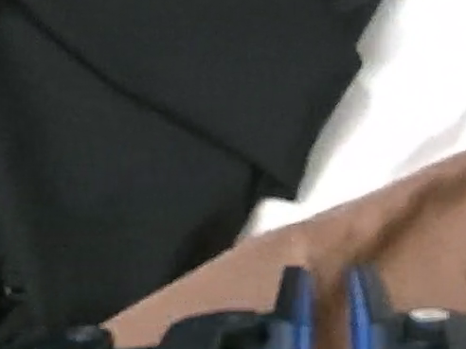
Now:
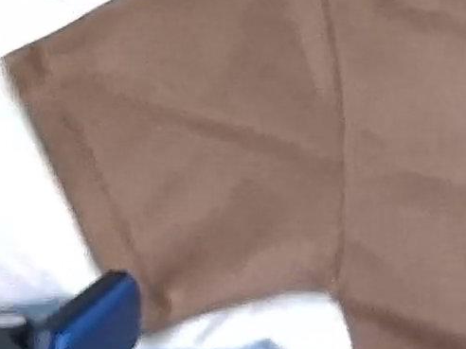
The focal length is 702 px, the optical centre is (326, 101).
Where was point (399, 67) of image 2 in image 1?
out of view
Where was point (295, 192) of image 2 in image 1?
out of view
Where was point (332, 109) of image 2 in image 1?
out of view
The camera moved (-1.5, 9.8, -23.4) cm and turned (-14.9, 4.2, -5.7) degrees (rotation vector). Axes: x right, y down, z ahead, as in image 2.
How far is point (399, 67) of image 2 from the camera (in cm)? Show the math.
Match in image 1: out of view, so can't triangulate
Depth: about 40.7 cm
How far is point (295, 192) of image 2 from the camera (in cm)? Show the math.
Match in image 1: out of view, so can't triangulate
Depth: about 36.7 cm
